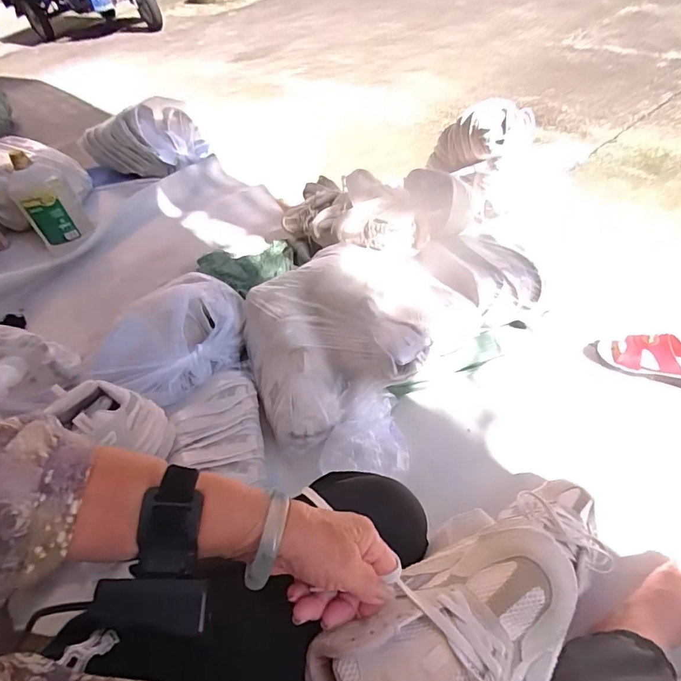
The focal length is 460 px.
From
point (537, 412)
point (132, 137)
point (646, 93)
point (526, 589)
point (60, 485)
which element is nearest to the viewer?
point (60, 485)

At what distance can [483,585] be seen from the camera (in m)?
0.348

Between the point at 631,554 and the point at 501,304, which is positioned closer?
the point at 631,554

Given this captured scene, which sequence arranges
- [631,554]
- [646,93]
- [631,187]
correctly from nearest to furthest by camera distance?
[631,554]
[631,187]
[646,93]

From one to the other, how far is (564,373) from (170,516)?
90.6cm

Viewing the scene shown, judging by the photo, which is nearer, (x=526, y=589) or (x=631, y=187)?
(x=526, y=589)

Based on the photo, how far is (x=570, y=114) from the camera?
1944 millimetres

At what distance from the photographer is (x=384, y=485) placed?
45.8cm

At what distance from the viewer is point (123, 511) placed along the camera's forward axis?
281 mm

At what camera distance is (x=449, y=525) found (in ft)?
1.580

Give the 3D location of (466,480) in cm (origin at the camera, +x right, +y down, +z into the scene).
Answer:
(23.2, 25.8, 84.9)

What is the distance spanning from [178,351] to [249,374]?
0.151 meters

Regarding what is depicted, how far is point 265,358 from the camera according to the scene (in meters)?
0.934

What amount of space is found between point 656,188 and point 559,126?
552 mm

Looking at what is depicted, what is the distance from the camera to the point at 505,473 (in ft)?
2.760

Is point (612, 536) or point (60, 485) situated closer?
point (60, 485)

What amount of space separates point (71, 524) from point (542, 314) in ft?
3.368

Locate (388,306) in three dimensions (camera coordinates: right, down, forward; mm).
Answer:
(97, -69, 937)

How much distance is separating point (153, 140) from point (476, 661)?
6.383 feet

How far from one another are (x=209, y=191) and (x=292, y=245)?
0.642 m

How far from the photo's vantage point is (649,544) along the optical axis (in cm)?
72.4

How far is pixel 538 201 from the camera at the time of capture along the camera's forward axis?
1076mm

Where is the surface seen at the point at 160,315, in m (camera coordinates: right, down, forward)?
(-0.338, -0.047, 0.856)
